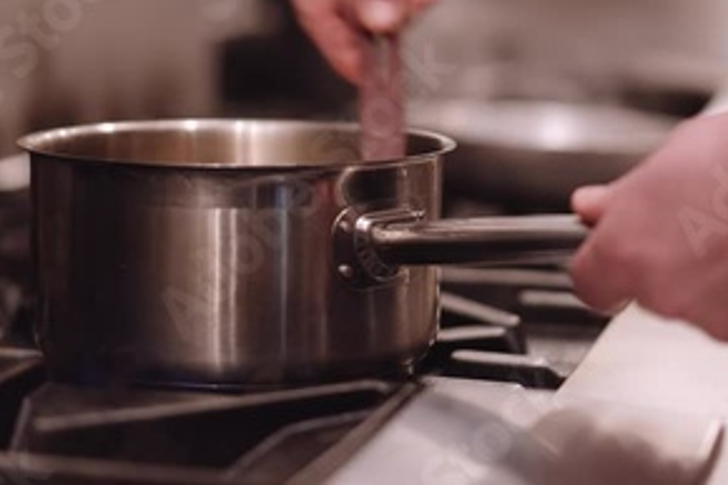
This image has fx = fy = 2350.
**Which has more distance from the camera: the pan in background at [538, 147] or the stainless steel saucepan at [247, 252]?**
the pan in background

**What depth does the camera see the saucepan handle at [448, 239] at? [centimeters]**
95.9 centimeters

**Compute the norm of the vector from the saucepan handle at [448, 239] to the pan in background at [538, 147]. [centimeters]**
65.0 centimeters

